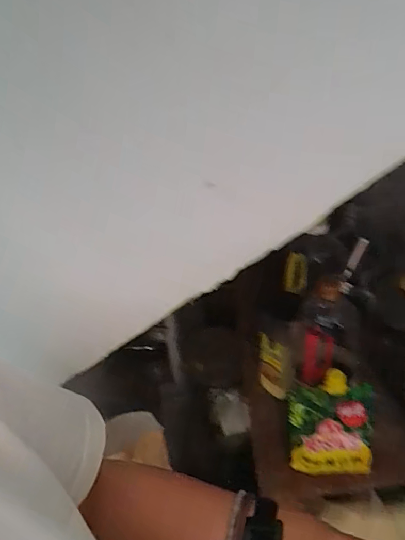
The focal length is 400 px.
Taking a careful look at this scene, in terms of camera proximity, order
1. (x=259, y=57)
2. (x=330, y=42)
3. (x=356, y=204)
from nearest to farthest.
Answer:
(x=330, y=42) < (x=259, y=57) < (x=356, y=204)

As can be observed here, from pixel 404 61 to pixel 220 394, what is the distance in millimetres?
1036

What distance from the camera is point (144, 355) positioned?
151.9 cm

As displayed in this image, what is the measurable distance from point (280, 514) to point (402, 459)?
1.486 feet

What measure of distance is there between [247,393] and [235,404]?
50mm

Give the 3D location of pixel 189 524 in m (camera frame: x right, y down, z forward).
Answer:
(-0.012, 0.232, 0.364)

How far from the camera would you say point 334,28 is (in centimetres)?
21.4

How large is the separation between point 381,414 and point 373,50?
71.2 centimetres

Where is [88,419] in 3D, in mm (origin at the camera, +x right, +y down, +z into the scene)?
(-99, 131, 356)

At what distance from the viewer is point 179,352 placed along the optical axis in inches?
57.40

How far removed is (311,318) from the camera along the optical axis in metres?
0.71

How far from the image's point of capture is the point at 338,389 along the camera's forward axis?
55.4 centimetres

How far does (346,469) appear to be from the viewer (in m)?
0.62

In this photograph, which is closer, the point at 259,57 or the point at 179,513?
the point at 259,57

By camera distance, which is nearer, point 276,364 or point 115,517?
point 115,517

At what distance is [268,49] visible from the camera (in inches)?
10.63

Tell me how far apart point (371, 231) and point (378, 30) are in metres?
0.86

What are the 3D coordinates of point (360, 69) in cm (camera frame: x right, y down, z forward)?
(10.8, -13.6, 26.9)

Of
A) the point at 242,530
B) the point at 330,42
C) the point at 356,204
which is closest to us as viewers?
the point at 330,42

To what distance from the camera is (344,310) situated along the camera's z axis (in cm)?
68.7

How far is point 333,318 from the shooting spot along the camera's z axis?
678mm

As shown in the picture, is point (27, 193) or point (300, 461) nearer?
point (27, 193)

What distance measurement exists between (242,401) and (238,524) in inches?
30.62
